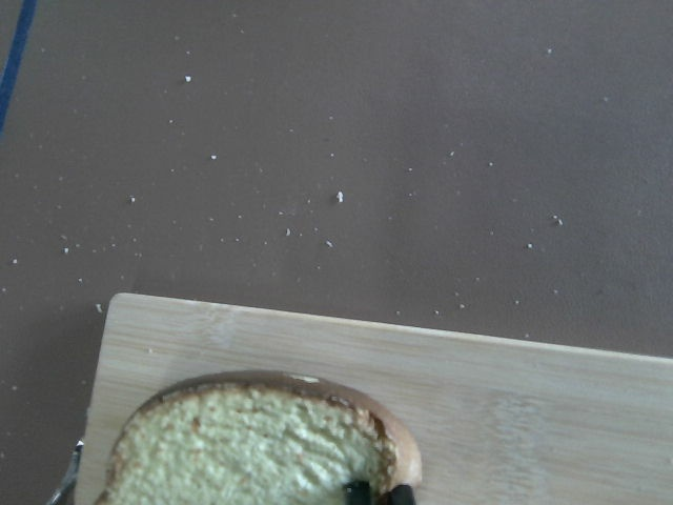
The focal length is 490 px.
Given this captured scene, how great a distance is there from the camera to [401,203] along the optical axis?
0.20 meters

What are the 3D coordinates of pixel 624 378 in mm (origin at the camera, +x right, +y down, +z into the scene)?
(94, 42, 159)

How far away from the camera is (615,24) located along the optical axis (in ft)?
0.63

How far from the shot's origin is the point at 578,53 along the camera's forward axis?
0.635 ft

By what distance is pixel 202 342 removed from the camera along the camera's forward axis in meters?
0.19

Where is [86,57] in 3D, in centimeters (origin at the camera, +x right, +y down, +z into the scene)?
(-13.1, -10.1, 25.3)

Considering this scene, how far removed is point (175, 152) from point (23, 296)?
0.10 meters

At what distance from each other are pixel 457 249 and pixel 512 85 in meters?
0.07

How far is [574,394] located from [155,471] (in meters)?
0.14

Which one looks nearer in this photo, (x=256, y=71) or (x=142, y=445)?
(x=142, y=445)

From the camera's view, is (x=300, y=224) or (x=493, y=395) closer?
(x=493, y=395)

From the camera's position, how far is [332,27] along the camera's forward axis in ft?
0.73

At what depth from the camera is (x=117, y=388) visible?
0.645 ft

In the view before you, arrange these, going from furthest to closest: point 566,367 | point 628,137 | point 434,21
point 434,21 > point 628,137 > point 566,367

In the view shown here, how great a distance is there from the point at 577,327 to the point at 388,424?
0.265 feet

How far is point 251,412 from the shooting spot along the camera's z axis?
158 millimetres

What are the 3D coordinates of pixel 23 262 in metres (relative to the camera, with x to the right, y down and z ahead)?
(-0.156, 0.006, 0.241)

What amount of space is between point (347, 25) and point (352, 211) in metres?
0.09

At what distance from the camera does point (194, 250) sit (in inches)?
8.62

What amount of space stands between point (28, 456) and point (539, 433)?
220 mm

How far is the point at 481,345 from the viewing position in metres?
0.17

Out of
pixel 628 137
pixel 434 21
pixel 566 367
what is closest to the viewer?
pixel 566 367

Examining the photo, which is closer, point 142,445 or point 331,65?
point 142,445
